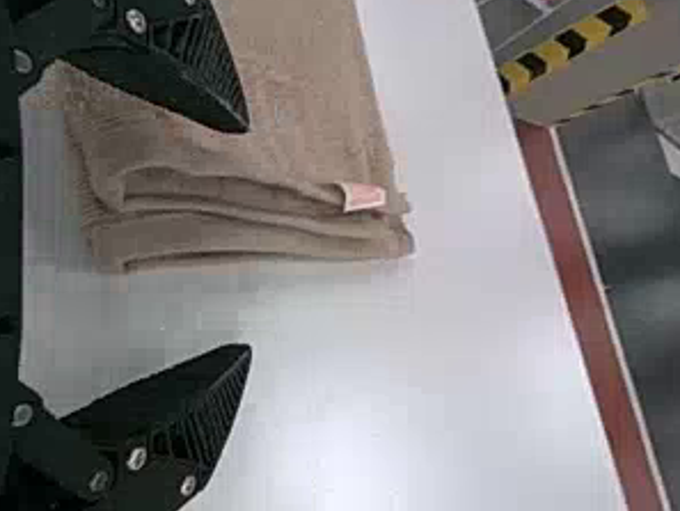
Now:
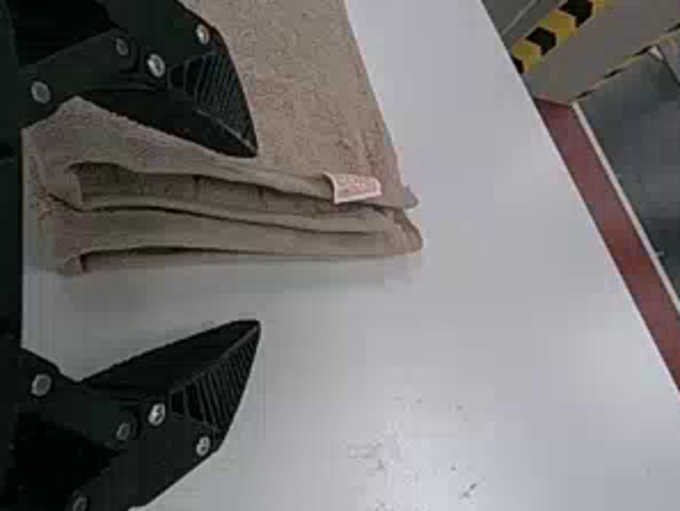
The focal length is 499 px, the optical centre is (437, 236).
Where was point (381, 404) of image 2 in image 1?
out of view
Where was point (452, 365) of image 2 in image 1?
out of view
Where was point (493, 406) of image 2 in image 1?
out of view
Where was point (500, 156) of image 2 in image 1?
[498, 264]
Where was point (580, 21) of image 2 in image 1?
[572, 54]
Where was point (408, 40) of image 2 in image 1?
[427, 133]
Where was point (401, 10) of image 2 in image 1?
[424, 97]
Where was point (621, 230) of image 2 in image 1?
[574, 258]
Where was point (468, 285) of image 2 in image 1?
[454, 419]
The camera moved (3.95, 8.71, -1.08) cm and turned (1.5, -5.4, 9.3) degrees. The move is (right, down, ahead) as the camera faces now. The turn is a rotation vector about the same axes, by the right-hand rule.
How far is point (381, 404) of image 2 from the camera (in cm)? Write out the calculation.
Match in image 1: out of view, so can't triangulate
Depth by eye ≈ 23.8 cm
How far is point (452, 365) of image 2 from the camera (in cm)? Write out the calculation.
Match in image 1: out of view, so can't triangulate
Depth by eye ≈ 27.9 cm
